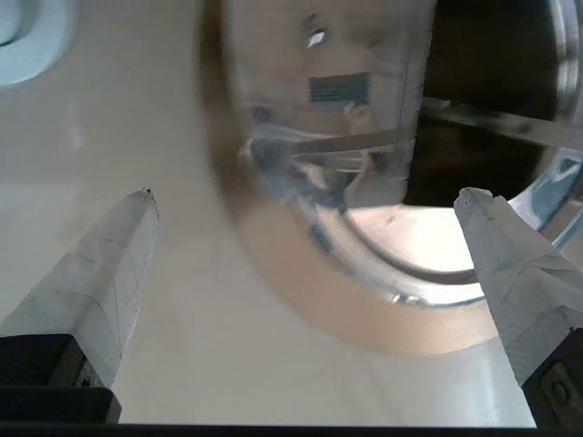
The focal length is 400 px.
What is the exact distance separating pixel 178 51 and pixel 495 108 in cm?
17.9

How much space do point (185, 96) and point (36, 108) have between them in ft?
0.18

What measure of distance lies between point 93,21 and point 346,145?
11.6 cm

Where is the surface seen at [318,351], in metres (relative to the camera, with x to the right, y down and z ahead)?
(0.014, 0.071, 0.210)

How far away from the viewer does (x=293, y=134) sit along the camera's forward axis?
0.18 m

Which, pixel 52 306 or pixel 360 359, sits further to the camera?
pixel 360 359

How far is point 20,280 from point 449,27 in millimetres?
233

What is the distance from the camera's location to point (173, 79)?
0.519ft

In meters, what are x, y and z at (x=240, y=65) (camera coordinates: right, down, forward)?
(-0.021, -0.064, 0.165)

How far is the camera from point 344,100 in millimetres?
183

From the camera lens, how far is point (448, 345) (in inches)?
9.64

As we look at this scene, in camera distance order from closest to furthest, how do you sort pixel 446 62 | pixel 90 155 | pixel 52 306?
pixel 52 306
pixel 90 155
pixel 446 62

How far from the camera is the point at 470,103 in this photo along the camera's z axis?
226 millimetres

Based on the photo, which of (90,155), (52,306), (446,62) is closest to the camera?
(52,306)

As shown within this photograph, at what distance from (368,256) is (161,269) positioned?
10.4 cm

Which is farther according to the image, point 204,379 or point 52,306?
point 204,379

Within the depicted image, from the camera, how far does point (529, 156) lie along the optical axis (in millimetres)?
248

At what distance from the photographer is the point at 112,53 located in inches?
5.85

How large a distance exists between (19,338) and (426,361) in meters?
0.23

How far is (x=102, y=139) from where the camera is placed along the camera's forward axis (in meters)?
0.15

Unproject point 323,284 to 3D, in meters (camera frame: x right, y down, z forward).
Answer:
(0.016, 0.034, 0.203)

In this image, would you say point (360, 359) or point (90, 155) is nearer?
point (90, 155)

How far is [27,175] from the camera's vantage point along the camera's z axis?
0.14 metres
